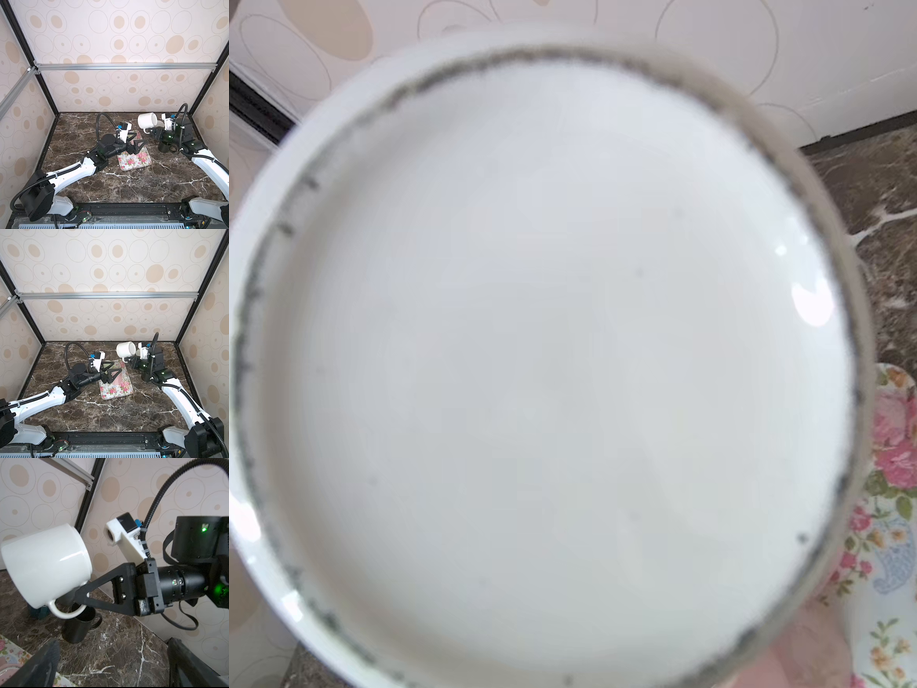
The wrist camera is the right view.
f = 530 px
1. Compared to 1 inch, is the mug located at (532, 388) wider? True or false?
true
